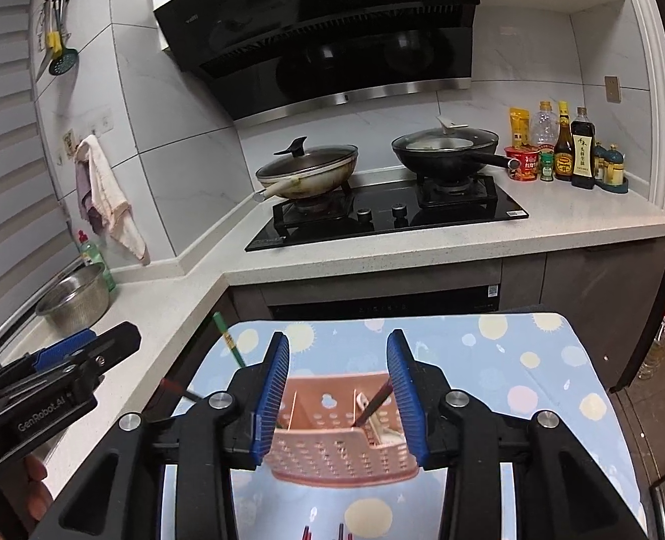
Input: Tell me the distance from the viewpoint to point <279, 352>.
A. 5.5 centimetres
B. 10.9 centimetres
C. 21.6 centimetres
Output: B
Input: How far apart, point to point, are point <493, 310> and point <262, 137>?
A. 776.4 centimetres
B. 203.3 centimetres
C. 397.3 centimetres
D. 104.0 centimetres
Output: D
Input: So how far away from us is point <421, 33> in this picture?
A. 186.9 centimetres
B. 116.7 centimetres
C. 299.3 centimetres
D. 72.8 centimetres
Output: D
